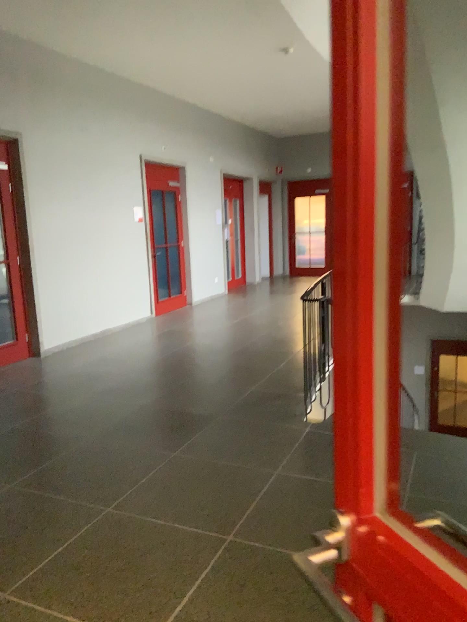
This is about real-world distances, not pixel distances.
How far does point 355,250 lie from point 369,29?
223 millimetres

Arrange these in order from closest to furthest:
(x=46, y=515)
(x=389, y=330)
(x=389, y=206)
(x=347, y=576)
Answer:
(x=389, y=206)
(x=389, y=330)
(x=347, y=576)
(x=46, y=515)

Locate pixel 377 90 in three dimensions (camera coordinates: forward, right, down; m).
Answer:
(0.54, 0.15, -0.23)

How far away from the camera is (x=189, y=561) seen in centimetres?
224

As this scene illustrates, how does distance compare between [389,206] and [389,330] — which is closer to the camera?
[389,206]

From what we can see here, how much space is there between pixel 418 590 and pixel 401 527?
3.5 inches

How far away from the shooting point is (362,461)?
59 cm

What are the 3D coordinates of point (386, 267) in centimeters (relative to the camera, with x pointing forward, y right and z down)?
(59, 18, -4)

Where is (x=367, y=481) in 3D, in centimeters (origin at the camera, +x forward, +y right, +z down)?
(60, 16, 21)

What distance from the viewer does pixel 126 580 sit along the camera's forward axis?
213 centimetres

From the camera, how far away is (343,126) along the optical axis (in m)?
0.56

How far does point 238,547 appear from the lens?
2.32 m

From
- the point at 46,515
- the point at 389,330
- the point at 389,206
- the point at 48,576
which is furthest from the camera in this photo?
the point at 46,515

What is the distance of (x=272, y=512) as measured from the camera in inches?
102

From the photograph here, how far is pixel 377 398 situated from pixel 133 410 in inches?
144

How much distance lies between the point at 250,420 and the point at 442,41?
10.4 ft

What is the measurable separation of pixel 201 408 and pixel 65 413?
1.07 meters

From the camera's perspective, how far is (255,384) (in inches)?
184

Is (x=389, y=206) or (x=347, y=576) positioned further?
(x=347, y=576)

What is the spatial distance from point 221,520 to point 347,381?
2.17 m

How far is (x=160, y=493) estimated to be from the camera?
2812mm

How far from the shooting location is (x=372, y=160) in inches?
21.5
